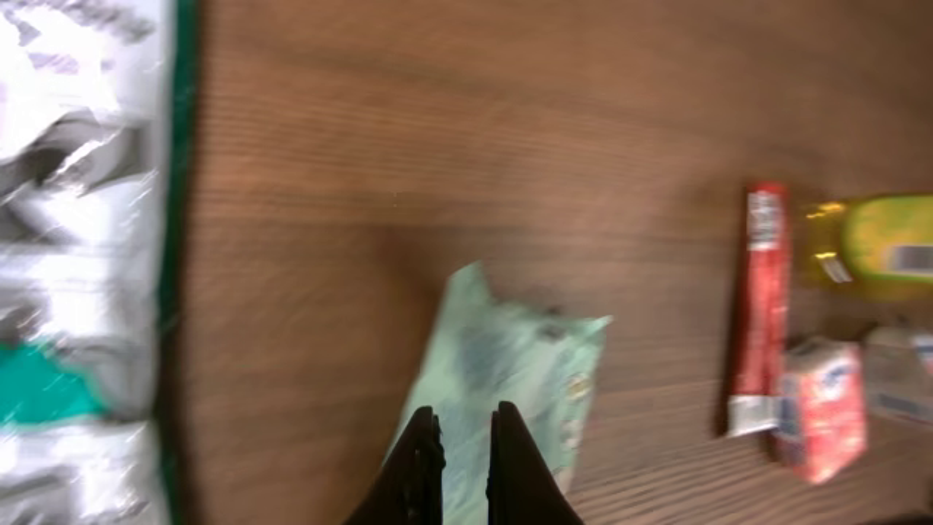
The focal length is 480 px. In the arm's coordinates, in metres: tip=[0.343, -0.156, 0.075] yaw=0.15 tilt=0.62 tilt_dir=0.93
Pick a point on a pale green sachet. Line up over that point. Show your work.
Pale green sachet: at (513, 355)
Where the gripper would land: (356, 347)
Error right in the image ≈ 0.051 m
Error up in the image ≈ -0.003 m
Image right, in the arm's axes = (cos(yaw), sin(yaw)) = (cos(0.15), sin(0.15)) = (0.989, 0.149)
Image up, in the arm's axes = (-sin(yaw), cos(yaw)) = (-0.149, 0.989)
Move = error right × image right + error up × image up = 0.051 × (0.989, 0.149) + (-0.003) × (-0.149, 0.989) = (0.051, 0.005) m
Target = tip + move = (0.343, -0.156) + (0.051, 0.005) = (0.394, -0.151) m
Distance to move = √(0.051² + 0.005²) = 0.051 m
Already lined up (within 0.02 m)? 0.051 ≥ 0.02, so no
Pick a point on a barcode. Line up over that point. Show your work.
Barcode: at (911, 257)
Where the gripper would land: (356, 347)
Error right in the image ≈ 0.283 m
Error up in the image ≈ 0.034 m
Image right, in the arm's axes = (cos(yaw), sin(yaw)) = (cos(0.15), sin(0.15)) = (0.989, 0.149)
Image up, in the arm's axes = (-sin(yaw), cos(yaw)) = (-0.149, 0.989)
Move = error right × image right + error up × image up = 0.283 × (0.989, 0.149) + 0.034 × (-0.149, 0.989) = (0.275, 0.076) m
Target = tip + move = (0.343, -0.156) + (0.275, 0.076) = (0.618, -0.080) m
Distance to move = √(0.275² + 0.076²) = 0.285 m
Already lined up (within 0.02 m)? 0.285 ≥ 0.02, so no
